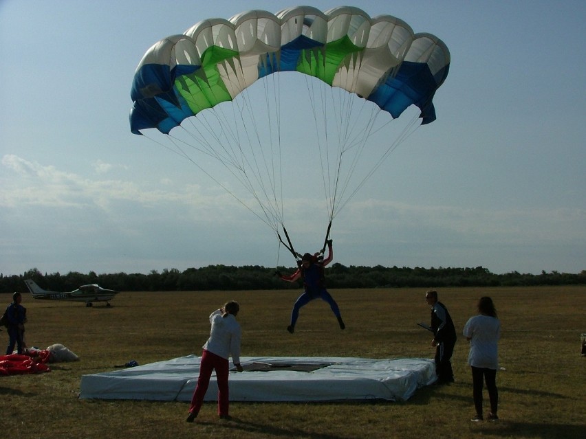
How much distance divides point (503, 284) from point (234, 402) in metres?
71.5

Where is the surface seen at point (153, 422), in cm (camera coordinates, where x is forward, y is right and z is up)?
(745, -147, -214)

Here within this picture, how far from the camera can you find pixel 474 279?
77250mm

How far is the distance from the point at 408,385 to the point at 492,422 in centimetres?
166

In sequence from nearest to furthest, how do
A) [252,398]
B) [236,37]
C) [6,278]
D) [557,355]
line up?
[252,398] < [236,37] < [557,355] < [6,278]

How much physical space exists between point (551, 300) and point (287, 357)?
32.2 m

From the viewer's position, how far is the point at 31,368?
11648 millimetres

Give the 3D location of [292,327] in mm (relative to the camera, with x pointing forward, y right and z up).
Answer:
(10609, -5, -1615)

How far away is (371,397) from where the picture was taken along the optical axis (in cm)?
841

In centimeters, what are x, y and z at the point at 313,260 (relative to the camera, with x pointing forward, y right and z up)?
(1009, 30, -59)

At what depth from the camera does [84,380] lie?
29.4 feet

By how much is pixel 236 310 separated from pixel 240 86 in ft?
15.6

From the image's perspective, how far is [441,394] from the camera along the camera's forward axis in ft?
29.9

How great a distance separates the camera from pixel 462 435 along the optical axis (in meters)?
6.75

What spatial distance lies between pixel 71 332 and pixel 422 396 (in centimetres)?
1585

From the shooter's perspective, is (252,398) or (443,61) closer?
(252,398)

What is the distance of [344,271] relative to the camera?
252 ft

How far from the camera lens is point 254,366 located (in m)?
10.2

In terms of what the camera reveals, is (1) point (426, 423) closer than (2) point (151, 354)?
Yes

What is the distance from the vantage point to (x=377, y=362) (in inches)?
407

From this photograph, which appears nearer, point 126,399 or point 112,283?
point 126,399

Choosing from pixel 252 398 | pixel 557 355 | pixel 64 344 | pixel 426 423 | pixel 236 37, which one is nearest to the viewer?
pixel 426 423

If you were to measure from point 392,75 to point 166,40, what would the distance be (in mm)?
3446
